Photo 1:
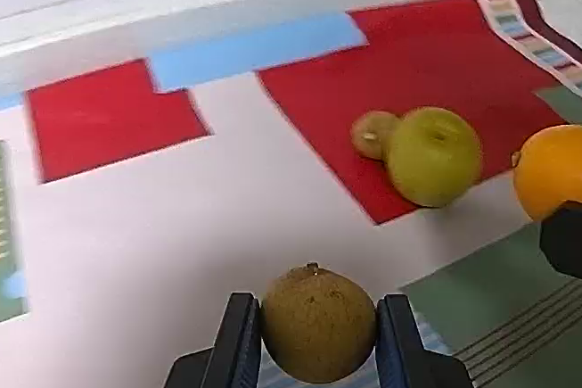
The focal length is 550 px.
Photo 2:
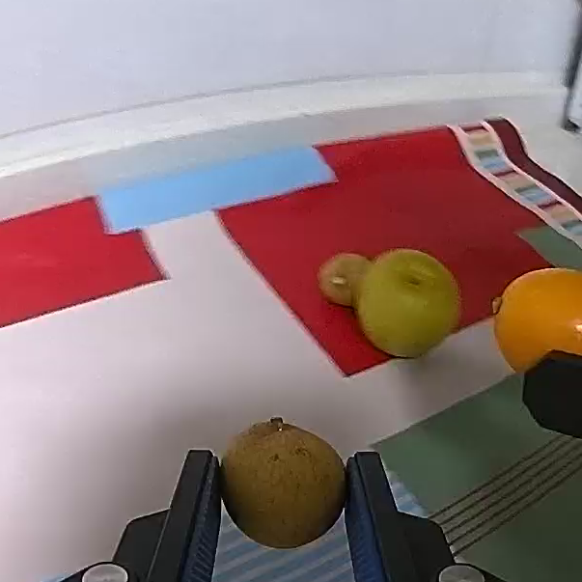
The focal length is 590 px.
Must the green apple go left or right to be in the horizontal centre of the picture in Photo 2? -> Left
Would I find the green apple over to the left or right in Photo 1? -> Right
